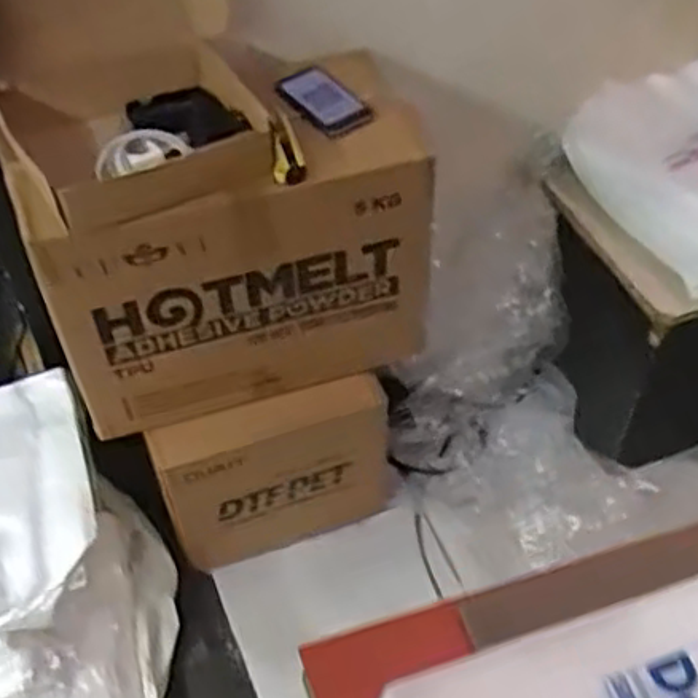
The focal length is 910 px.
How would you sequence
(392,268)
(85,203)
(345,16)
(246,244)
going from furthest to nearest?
1. (345,16)
2. (392,268)
3. (246,244)
4. (85,203)

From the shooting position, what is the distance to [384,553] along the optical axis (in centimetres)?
164.7

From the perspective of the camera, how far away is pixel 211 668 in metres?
1.488

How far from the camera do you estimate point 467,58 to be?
5.546 ft

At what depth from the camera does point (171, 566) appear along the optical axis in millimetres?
1584

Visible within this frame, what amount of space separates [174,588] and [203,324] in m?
0.512

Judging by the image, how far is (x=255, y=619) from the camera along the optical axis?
160.8cm

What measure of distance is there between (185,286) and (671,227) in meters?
0.761

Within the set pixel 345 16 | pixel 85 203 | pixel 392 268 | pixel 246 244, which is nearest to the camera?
pixel 85 203

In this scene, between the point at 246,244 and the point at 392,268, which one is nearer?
the point at 246,244

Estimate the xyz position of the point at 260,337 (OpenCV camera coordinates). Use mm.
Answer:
(-127, -10, 1378)

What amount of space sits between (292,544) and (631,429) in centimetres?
66.7

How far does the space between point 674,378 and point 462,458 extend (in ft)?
1.427

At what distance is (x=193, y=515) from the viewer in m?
1.507

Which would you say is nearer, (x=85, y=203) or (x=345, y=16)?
(x=85, y=203)

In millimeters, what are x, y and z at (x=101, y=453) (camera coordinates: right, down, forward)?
(-381, 168, 1438)

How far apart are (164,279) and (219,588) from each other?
65.3 centimetres

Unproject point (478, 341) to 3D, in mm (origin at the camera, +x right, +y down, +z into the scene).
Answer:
(227, -6, 1589)

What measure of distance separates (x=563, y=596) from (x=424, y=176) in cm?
74.5

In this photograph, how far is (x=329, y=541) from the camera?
5.532 ft

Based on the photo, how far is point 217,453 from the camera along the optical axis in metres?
1.447

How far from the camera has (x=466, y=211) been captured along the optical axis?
174.7cm

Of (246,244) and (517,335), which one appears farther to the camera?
(517,335)
